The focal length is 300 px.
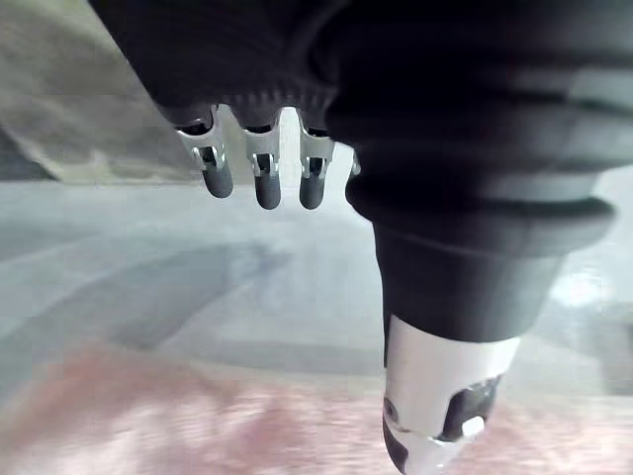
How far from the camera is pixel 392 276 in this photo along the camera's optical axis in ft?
0.226

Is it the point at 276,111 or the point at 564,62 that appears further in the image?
the point at 276,111

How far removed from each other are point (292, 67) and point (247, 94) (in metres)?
0.019

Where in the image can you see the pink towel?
(198, 425)

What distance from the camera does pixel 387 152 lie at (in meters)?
0.055

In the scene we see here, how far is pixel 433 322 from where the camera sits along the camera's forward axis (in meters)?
0.066

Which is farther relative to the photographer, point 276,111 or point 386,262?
point 276,111

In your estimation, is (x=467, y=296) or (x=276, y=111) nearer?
(x=467, y=296)

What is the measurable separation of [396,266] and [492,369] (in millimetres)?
32

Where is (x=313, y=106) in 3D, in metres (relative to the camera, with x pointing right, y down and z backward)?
(-0.003, -0.035, -0.074)

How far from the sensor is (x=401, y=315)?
7.1 centimetres

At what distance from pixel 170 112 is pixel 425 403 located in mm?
111

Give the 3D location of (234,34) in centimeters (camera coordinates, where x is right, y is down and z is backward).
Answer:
(-1.9, -4.5, -6.2)

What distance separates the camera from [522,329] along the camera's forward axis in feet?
0.211

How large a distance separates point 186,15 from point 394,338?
0.086m

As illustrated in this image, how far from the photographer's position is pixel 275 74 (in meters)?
0.070

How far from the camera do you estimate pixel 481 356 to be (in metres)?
0.066

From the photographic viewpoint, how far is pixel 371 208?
0.063 m
